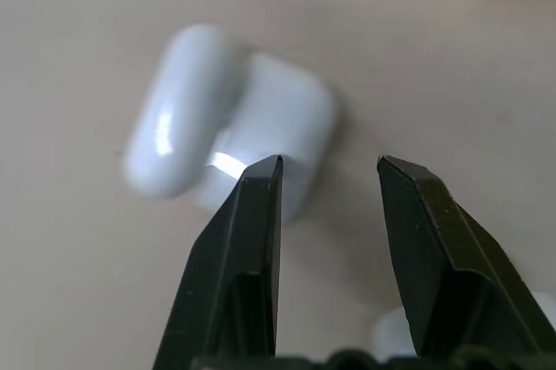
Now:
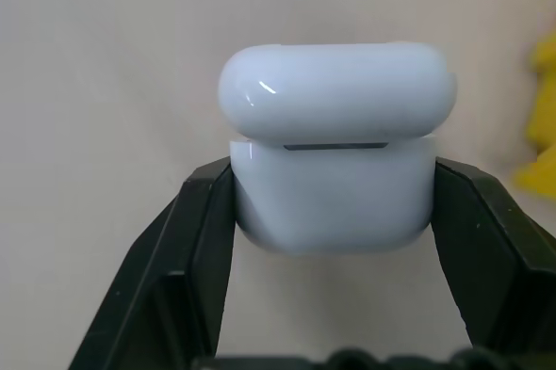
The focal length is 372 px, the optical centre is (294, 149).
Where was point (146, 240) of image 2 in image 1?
on the gripper
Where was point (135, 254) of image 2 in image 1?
on the gripper
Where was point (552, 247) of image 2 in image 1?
on the gripper
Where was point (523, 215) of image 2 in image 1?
on the gripper
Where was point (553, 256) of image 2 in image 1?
on the gripper
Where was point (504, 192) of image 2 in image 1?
on the gripper
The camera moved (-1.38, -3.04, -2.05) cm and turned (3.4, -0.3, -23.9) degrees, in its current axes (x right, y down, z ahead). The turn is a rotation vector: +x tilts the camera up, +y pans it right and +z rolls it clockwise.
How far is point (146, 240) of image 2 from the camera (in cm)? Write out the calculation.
In image 1: it moves with the camera, so can't triangulate
Estimated depth ≈ 6.6 cm
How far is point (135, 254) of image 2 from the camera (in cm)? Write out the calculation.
In image 1: it moves with the camera, so can't triangulate
Estimated depth ≈ 6.4 cm
